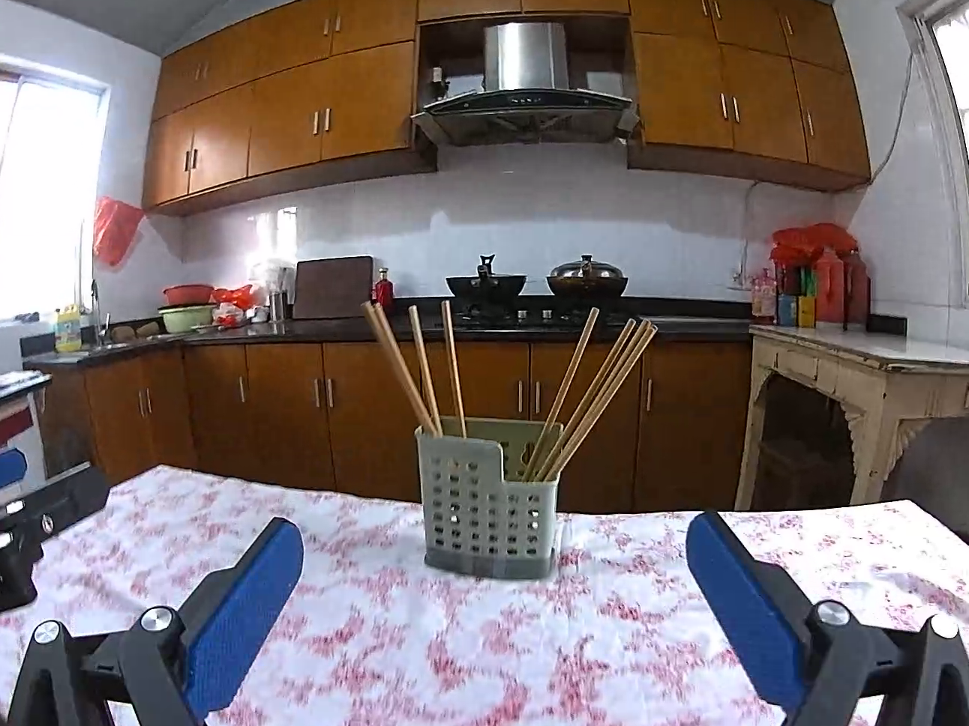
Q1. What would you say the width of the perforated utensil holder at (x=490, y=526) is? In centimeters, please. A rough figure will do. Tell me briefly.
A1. roughly 12 cm

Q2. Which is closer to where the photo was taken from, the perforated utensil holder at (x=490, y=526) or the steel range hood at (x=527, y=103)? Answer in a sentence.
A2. The perforated utensil holder is closer.

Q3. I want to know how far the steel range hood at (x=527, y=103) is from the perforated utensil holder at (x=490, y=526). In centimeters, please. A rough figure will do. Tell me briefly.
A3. ~158 cm

